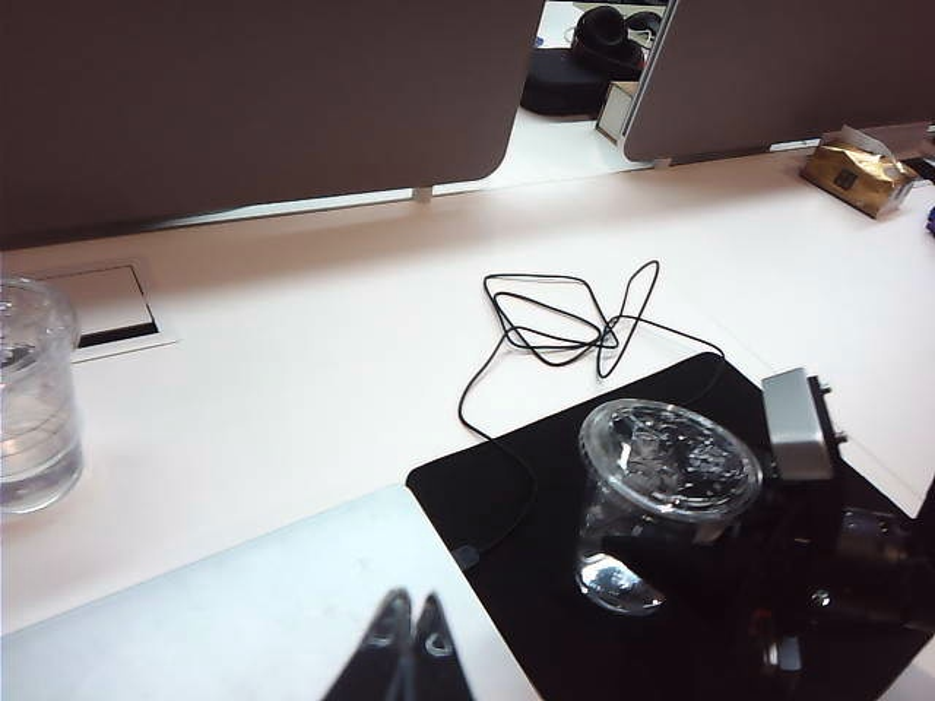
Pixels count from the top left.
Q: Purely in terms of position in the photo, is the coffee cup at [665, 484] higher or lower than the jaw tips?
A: The coffee cup at [665, 484] is higher in the photo.
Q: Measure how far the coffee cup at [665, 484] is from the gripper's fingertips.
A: 0.283 meters away.
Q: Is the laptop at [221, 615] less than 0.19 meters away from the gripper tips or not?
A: no
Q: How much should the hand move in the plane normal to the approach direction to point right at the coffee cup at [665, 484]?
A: Move the gripper 0.106 meters right and 0.154 meters down.
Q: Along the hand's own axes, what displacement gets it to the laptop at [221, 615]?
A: In gripper coordinates, the offset from the fingertips to the laptop at [221, 615] is 0.136 meters left, 0.227 meters down and 0.186 meters forward.
